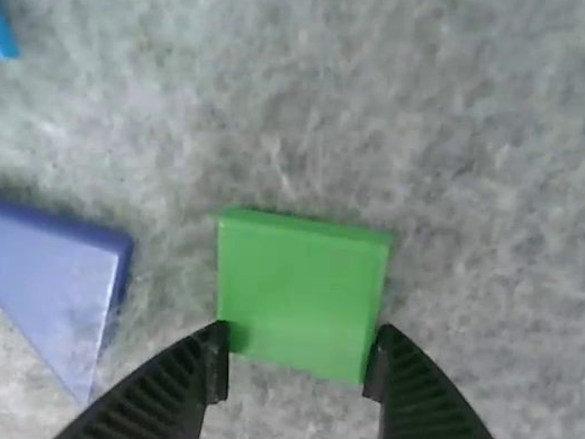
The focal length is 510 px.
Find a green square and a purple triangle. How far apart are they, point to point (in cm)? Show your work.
Green square: pixel (303, 293), depth ~ 10.7 cm
Purple triangle: pixel (37, 278), depth ~ 11.4 cm
Difference across the image ~ 5.8 cm
Depth difference = 11.4 - 10.7 = 0.7 cm
Total distance = sqrt(difference across the image**2 + depth difference**2) = sqrt(5.8**2 + 0.7**2) = 5.8 cm
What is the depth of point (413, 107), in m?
0.10
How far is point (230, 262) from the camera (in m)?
0.11
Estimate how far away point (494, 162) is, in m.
0.10
